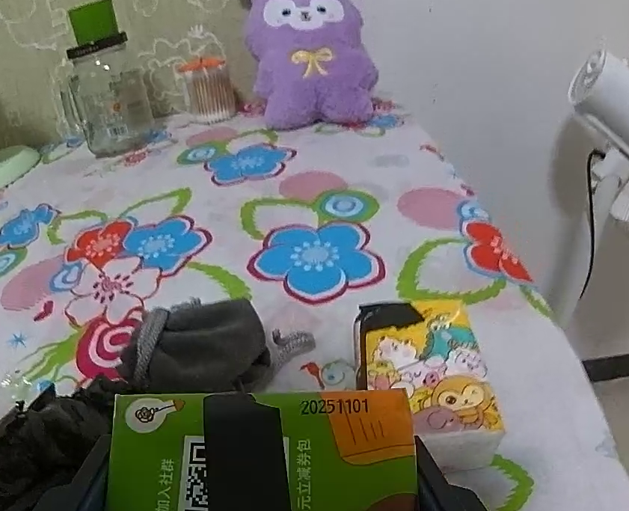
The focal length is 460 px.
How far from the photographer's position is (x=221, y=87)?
0.53m

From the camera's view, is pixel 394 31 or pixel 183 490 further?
pixel 394 31

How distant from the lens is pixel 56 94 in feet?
1.90

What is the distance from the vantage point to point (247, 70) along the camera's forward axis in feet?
1.95

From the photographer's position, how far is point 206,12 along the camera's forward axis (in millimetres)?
546

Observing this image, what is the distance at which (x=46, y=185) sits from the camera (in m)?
0.46

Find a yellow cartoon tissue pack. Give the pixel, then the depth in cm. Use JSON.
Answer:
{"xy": [436, 381], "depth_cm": 16.0}

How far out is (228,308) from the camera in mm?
188

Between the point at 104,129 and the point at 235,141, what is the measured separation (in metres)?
0.16

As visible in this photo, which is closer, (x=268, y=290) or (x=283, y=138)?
(x=268, y=290)

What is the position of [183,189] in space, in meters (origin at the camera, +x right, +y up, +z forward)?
(-0.111, 0.058, 0.383)

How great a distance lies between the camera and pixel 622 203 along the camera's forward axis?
533 millimetres

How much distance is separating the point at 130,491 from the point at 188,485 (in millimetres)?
13

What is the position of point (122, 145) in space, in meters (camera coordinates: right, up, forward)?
(-0.217, 0.133, 0.492)

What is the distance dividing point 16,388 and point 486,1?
0.69 m

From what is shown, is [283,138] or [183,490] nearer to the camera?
[183,490]

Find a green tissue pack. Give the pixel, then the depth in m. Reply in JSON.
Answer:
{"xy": [264, 501], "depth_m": 0.085}

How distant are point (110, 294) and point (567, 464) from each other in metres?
0.26

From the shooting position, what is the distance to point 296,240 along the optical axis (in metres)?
0.30
